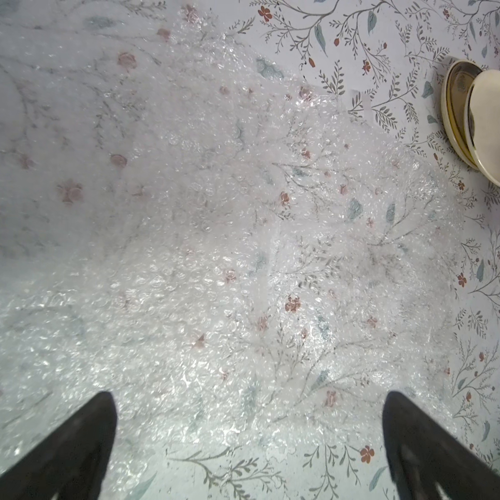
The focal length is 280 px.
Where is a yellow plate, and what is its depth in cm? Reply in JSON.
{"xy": [462, 71], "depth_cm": 39.3}
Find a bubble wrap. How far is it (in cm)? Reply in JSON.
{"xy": [229, 287], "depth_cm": 23.0}
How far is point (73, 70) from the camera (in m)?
0.194
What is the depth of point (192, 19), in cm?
23.5
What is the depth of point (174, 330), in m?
0.209
